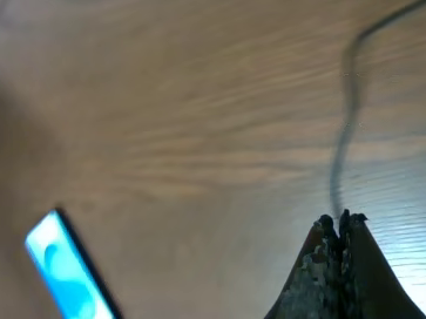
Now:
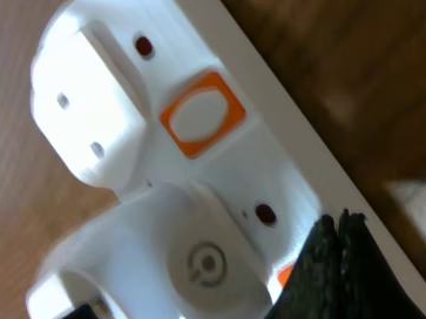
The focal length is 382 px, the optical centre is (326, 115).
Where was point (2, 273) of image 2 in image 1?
[255, 61]
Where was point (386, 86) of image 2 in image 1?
out of view
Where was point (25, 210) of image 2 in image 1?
[344, 13]
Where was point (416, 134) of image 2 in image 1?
out of view
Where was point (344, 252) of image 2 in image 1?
on the gripper
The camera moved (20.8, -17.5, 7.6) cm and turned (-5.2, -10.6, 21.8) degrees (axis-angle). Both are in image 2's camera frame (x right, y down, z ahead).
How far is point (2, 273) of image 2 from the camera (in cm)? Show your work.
In image 1: (255, 61)
Lens distortion: small
Corrected for the turn = (255, 61) rotated by (5.2, 10.6, -21.8) degrees = (303, 44)
Parallax in x = 303 - 2 = 301 px
Pixels from centre = 303 - 326 = -23 px
Depth = (focal length · move right - pixels from centre · move ahead) / parallax = (382 · 20.8 - (-23) · 7.6) / 301 = (7945.6 - (-174.8)) / 301 = 8120.4 / 301 = 27.0 cm
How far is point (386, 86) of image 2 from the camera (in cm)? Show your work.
In image 1: out of view, so can't triangulate
Depth ≈ 9.9 cm
